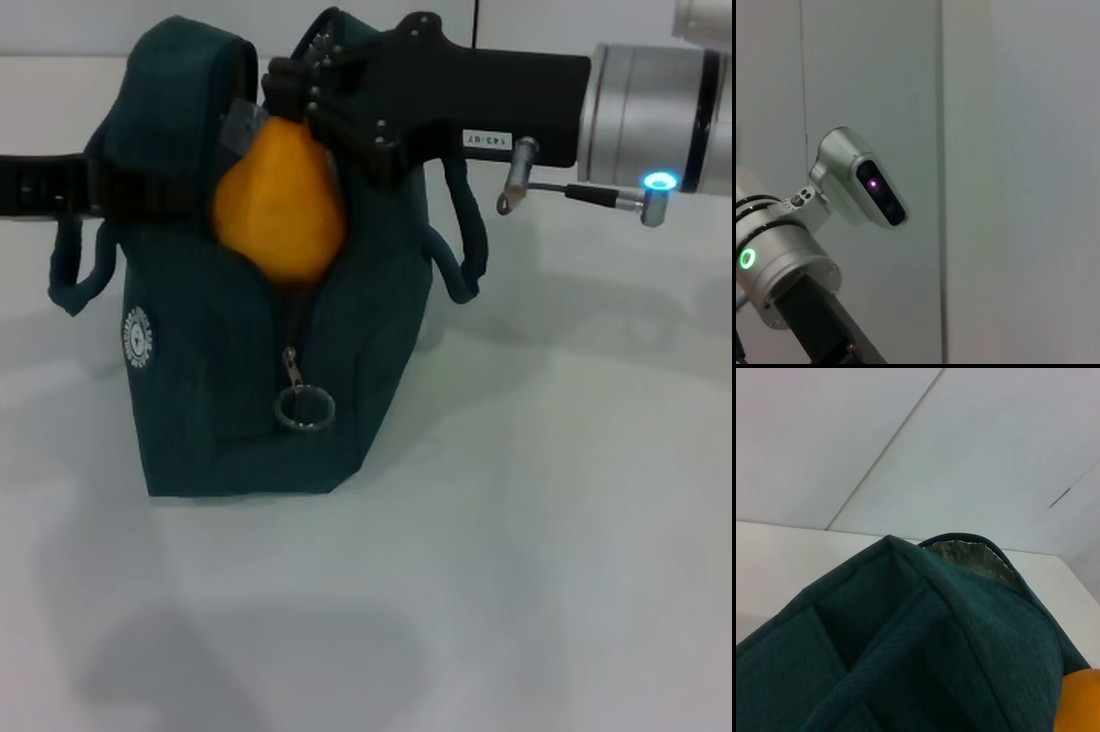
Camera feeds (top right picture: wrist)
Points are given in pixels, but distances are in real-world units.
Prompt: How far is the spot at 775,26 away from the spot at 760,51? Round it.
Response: 7 cm

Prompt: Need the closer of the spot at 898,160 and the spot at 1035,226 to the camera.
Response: the spot at 1035,226

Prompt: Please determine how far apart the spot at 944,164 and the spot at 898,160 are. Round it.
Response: 13 cm

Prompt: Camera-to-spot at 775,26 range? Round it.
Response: 116 cm

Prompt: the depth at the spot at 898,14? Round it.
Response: 118 cm

